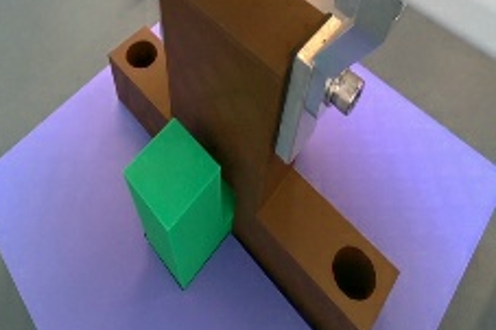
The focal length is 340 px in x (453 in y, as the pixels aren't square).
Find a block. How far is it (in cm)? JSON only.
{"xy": [184, 206], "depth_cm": 13.6}
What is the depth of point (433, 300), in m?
0.17
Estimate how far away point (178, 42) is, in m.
0.15
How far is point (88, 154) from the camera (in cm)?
21.6
